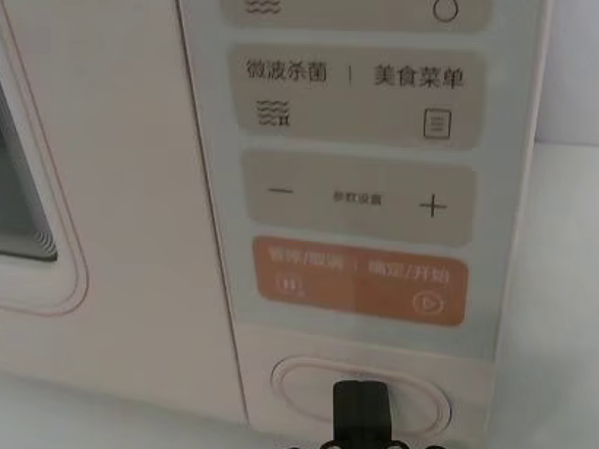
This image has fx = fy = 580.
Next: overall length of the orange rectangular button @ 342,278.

5.8 centimetres

